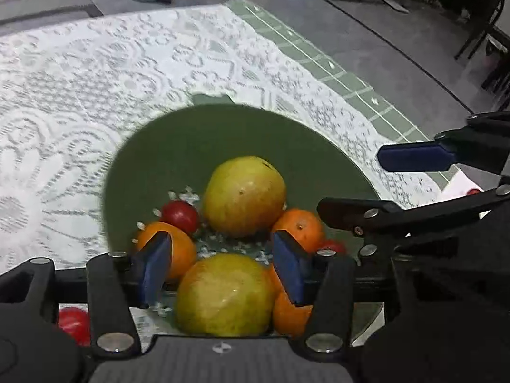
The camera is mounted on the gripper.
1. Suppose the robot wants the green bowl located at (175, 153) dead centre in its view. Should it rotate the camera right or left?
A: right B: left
B: left
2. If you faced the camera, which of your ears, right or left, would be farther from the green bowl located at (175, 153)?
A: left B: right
A: left
